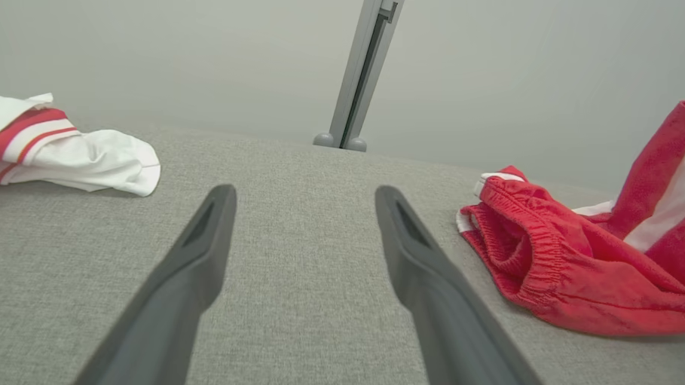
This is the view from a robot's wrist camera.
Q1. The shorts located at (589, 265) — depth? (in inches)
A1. 9.9 inches

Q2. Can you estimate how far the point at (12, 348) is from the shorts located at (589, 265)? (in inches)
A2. 13.1 inches

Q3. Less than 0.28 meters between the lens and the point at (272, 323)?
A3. yes

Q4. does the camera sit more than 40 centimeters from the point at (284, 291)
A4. no

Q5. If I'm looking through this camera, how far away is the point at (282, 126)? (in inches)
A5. 28.5 inches

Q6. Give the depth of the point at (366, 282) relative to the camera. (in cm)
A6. 25.7 centimeters

